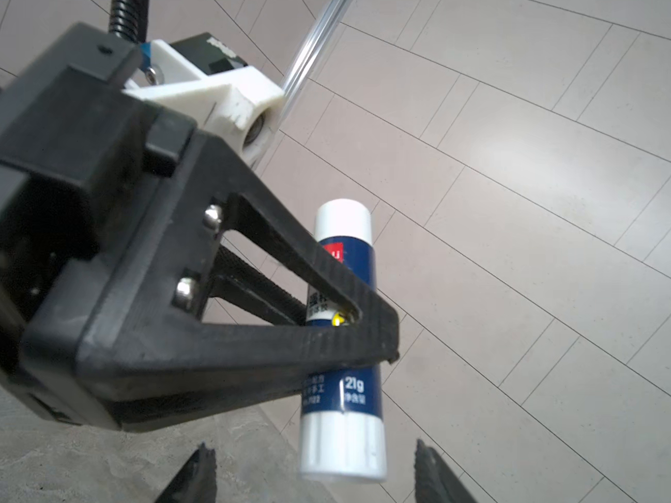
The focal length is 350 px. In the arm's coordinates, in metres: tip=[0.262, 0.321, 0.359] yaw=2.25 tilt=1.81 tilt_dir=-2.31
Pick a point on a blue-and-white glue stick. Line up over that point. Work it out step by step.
Blue-and-white glue stick: pixel (342, 429)
Spot straight below the gripper: (308, 469)
Error right in the image ≈ 0.003 m
Error up in the image ≈ 0.002 m
Image right, in the arm's axes = (cos(yaw), sin(yaw)) = (cos(2.25), sin(2.25)) = (-0.628, 0.778)
Image up, in the arm's axes = (-sin(yaw), cos(yaw)) = (-0.778, -0.628)
Move = error right × image right + error up × image up = 0.003 × (-0.628, 0.778) + 0.002 × (-0.778, -0.628) = (-0.003, 0.001) m
New position = tip + move = (0.262, 0.321) + (-0.003, 0.001) = (0.259, 0.322) m
Length of the move = √((-0.003)² + 0.001²) = 0.003 m
Lined up already (within 0.02 m)? 0.003 < 0.02, so yes
